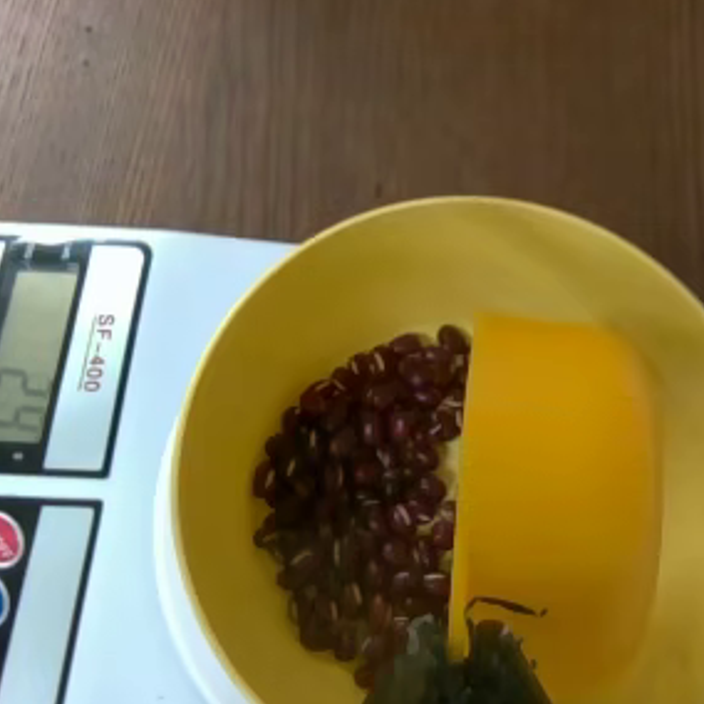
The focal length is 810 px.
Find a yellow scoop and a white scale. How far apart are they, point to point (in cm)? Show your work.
Yellow scoop: at (558, 487), depth ~ 11.8 cm
White scale: at (3, 692), depth ~ 18.5 cm
Offset across the image ~ 13.4 cm
Depth offset = 18.5 - 11.8 = 6.7 cm
Distance = sqrt(offset across the image**2 + depth offset**2) = sqrt(13.4**2 + 6.7**2) = 15.0 cm
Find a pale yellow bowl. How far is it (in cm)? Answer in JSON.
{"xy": [432, 264], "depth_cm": 19.0}
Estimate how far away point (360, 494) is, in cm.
18.8
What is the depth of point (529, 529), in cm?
11.6
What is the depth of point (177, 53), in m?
0.28
